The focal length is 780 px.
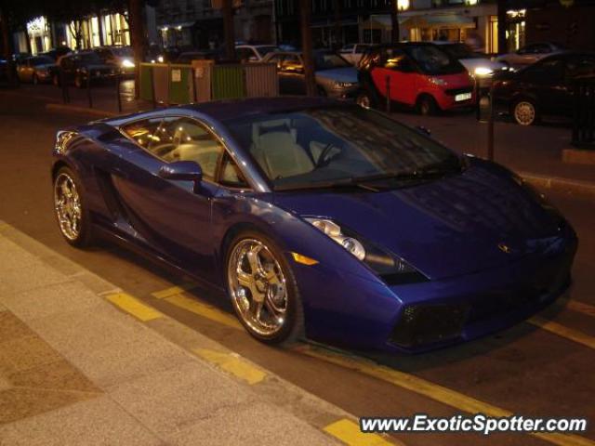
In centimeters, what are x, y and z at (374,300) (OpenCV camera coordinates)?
(39, 40, 402)

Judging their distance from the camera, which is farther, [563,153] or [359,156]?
[563,153]

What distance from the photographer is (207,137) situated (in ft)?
17.7

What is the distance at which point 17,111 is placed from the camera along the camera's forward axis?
80.5 feet

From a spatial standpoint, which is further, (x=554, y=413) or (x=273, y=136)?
(x=273, y=136)

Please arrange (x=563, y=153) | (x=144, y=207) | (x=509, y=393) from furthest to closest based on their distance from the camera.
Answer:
(x=563, y=153)
(x=144, y=207)
(x=509, y=393)

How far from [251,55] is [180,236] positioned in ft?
85.6

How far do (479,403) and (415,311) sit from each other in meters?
0.56

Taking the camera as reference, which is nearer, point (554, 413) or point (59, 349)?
point (554, 413)

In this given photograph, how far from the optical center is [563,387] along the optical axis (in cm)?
409

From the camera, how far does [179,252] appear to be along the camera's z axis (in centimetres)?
545

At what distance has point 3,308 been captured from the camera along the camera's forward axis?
5355 millimetres

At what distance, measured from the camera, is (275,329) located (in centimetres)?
464

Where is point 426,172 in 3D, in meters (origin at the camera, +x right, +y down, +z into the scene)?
(0.85, -0.33, 5.13)

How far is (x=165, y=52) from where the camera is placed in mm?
45250

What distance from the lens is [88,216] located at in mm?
6781

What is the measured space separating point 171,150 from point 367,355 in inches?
85.6

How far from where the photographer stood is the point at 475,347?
184 inches

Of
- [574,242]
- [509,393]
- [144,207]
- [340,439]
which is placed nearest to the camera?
[340,439]

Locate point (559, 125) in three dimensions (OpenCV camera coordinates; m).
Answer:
(5.05, -1.87, 15.06)

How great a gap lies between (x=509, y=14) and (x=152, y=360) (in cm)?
4489

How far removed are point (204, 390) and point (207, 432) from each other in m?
0.40

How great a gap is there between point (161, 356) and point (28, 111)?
21798mm
